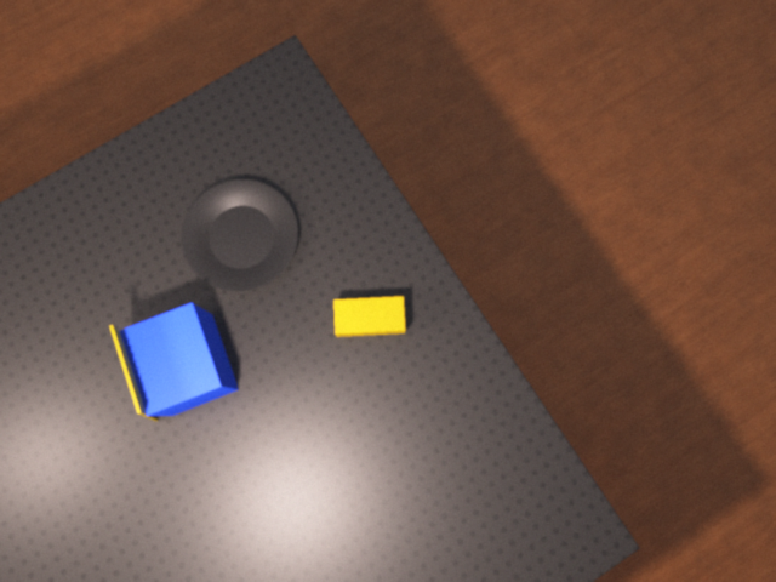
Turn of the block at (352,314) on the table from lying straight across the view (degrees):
3 degrees
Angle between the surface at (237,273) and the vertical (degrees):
69 degrees
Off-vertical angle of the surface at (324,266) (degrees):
90 degrees
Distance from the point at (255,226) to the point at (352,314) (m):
0.219 meters
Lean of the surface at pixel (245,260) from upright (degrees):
90 degrees
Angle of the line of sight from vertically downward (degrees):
11 degrees
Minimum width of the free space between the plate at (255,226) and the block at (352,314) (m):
0.094 meters
